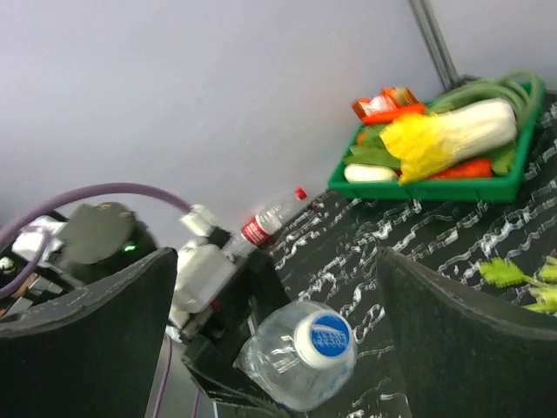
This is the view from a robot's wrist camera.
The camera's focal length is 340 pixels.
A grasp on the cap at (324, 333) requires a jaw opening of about 3.5 cm.
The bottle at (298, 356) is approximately 6.8 cm in width.
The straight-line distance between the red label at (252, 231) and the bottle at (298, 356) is 66.8 cm.
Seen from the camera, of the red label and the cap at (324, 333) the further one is the red label.
